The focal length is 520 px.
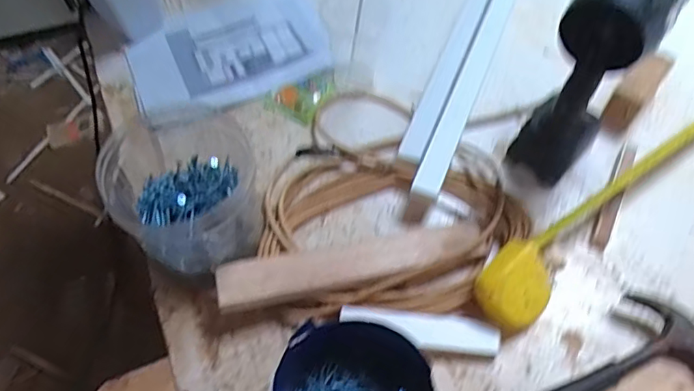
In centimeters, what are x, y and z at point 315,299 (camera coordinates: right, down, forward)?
(-3.3, 10.8, 54.1)

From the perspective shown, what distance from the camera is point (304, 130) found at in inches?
27.35

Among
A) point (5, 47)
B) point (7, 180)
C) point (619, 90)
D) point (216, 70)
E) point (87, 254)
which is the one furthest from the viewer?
point (5, 47)

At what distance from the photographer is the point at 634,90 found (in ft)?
2.196

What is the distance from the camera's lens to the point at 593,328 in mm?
558

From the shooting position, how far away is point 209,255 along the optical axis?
1.762 feet

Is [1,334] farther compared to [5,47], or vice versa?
[5,47]

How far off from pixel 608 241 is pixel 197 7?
0.681 meters

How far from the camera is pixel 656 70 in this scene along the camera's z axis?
68.9cm

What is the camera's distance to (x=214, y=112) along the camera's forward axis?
703 mm

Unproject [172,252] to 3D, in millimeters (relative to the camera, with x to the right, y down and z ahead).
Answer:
(-185, 61, 553)

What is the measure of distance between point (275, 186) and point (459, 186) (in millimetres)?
223

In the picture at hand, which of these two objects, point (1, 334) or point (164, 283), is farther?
point (1, 334)

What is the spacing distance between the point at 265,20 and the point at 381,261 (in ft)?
1.464

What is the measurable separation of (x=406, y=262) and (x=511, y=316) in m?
0.119

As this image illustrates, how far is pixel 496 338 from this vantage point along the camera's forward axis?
538 mm

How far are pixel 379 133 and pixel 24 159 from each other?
4.759 feet

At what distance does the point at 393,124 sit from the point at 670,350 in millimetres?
400

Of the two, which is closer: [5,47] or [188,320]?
[188,320]

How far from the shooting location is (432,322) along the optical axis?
54.7cm

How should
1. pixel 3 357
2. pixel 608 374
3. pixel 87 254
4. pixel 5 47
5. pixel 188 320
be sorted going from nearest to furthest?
pixel 608 374 → pixel 188 320 → pixel 3 357 → pixel 87 254 → pixel 5 47

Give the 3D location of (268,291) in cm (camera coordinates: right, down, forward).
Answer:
(-7.9, 9.7, 52.8)

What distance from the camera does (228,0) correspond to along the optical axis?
83.6 cm
